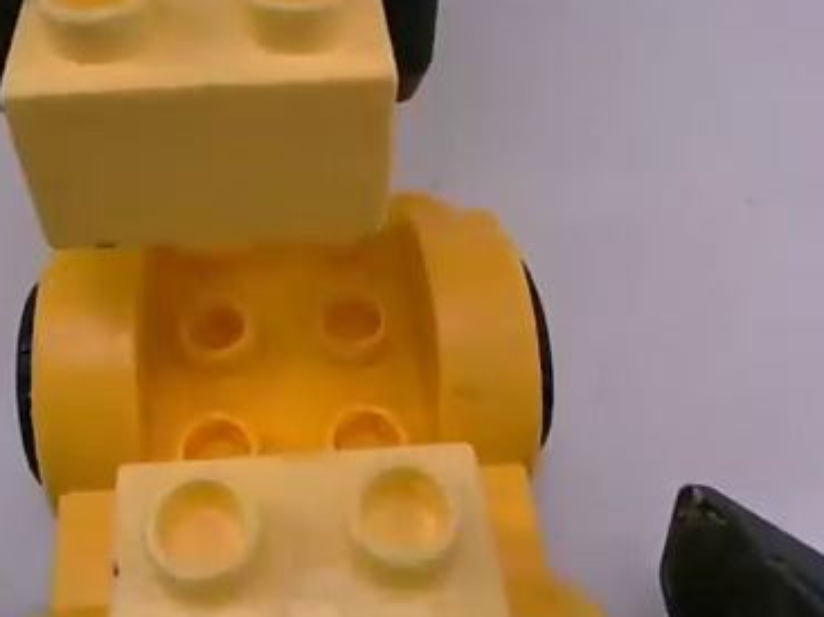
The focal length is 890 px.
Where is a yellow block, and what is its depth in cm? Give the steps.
Pixel: (390, 336)
Opposite edges: (35, 359), (534, 326)
Apparent size = √((534 − 35)² + (359 − 326)²) = 500 px
Physical size ≈ 5.4 cm
Depth = focal length × physical size / apparent size = 890 × 5.4 / 500 = 9.6 cm
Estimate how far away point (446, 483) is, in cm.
7.3
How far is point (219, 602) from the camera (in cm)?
6.8
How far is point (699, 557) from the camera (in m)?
0.087
